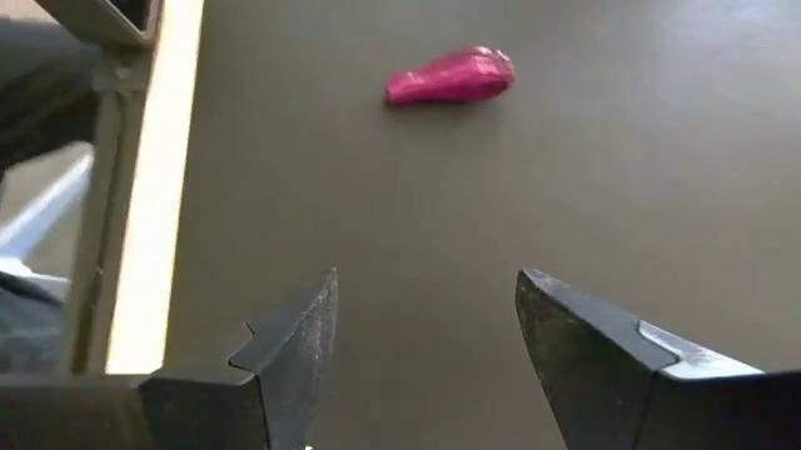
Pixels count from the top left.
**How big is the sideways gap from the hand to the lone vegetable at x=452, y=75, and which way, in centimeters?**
Looks like 1.3 centimeters right.

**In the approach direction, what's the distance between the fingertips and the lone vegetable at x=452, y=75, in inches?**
Around 4.2 inches forward.

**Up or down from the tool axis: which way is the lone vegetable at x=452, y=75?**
Move up.

